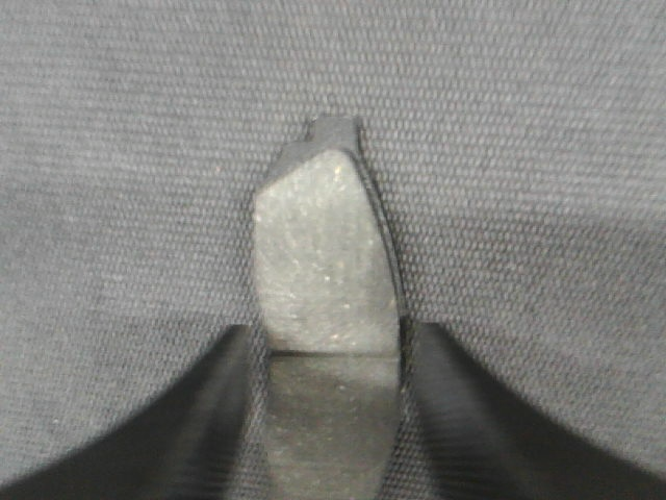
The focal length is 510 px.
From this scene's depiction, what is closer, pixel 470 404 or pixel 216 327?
pixel 470 404

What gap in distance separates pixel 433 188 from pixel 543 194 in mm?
27

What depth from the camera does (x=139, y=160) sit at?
138mm

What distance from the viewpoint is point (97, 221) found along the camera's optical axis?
0.143 meters

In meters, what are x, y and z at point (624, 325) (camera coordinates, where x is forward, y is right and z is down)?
(0.132, 0.073, 0.024)

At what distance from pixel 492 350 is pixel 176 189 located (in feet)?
0.311

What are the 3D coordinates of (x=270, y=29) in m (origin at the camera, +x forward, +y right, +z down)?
(0.127, -0.016, -0.050)

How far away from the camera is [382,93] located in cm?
12.7

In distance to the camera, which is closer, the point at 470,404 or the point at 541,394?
the point at 470,404

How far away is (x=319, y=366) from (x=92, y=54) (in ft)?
0.322

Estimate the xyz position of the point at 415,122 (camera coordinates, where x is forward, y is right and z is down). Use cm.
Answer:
(12.7, 2.0, -2.7)

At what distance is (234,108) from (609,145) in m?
0.092

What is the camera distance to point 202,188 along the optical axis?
137mm

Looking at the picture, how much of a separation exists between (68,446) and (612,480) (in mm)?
156

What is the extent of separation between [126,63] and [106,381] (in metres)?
0.092

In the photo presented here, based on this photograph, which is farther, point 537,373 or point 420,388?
point 537,373

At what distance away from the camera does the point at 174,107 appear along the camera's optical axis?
5.26 inches

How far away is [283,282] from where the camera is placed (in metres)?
0.121

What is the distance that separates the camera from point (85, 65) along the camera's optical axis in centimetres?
13.4

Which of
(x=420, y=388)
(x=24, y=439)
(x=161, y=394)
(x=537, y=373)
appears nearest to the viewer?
(x=161, y=394)

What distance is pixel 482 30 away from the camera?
0.121 meters

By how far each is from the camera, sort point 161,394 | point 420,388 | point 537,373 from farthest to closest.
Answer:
point 537,373
point 420,388
point 161,394

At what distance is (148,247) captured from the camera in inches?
5.63
